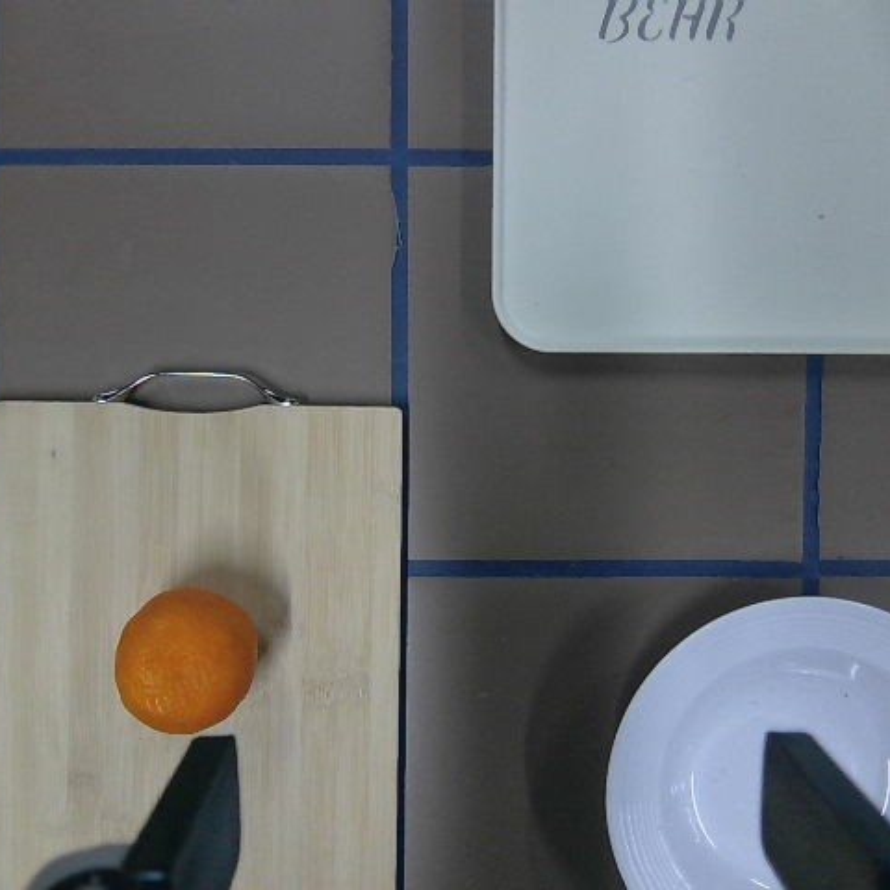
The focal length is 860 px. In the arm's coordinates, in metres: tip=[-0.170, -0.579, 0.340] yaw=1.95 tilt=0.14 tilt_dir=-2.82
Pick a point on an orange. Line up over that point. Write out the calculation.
Orange: at (186, 662)
Going straight down, the gripper lands at: (448, 562)
Offset right in the picture ≈ -0.132 m
Offset up in the picture ≈ -0.038 m
Picture right, in the arm's axes = (cos(yaw), sin(yaw)) = (cos(1.95), sin(1.95)) = (-0.370, 0.929)
Picture up, in the arm's axes = (-sin(yaw), cos(yaw)) = (-0.929, -0.370)
Move = offset right · picture right + offset up · picture up = -0.132 · (-0.370, 0.929) + (-0.038) · (-0.929, -0.370) = (0.084, -0.109) m
New position = tip + move = (-0.170, -0.579) + (0.084, -0.109) = (-0.086, -0.688) m
Distance to move = √(0.084² + (-0.109)²) = 0.138 m
Lined up before moving (within 0.02 m)? 0.138 ≥ 0.02, so no
